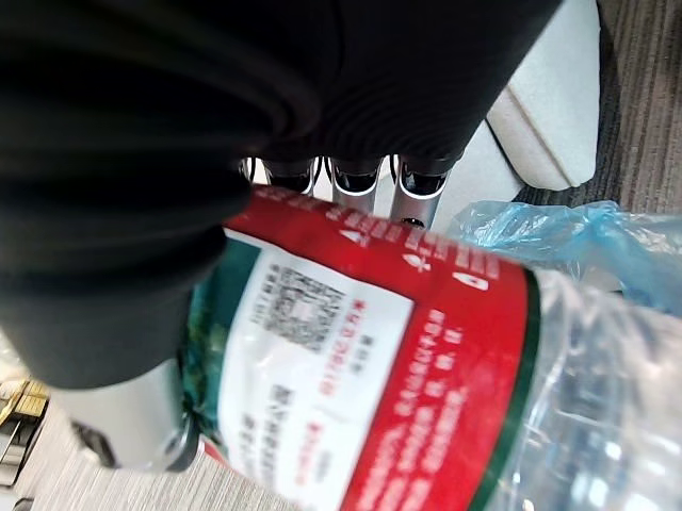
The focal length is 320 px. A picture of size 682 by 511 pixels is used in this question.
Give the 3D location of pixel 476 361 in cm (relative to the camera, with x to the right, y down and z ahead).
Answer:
(3.2, 2.1, 7.1)

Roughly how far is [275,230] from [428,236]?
0.043m

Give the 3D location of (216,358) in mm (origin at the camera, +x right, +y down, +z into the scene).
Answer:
(-28, 21, 77)

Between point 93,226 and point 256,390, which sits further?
point 256,390

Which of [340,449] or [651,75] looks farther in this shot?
[651,75]

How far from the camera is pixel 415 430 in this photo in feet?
0.230

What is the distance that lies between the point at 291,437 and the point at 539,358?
59 mm

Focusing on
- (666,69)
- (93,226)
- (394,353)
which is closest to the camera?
(93,226)

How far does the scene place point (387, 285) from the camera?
3.00 inches

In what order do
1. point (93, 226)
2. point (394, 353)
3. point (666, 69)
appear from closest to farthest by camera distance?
point (93, 226)
point (394, 353)
point (666, 69)

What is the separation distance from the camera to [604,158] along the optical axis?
1.348 ft

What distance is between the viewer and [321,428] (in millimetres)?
72

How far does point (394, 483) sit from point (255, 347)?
43mm

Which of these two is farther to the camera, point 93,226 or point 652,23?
point 652,23

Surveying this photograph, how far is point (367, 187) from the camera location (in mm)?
132

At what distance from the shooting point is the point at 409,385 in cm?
7.1

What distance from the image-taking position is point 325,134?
7.0 cm

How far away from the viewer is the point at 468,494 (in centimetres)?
6.9

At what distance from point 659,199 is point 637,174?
0.044 metres

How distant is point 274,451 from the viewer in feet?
0.248

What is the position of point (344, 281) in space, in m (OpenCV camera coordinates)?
(0.003, 0.003, 0.076)

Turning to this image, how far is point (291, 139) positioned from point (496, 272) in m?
0.061

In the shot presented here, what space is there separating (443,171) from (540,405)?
7.4cm
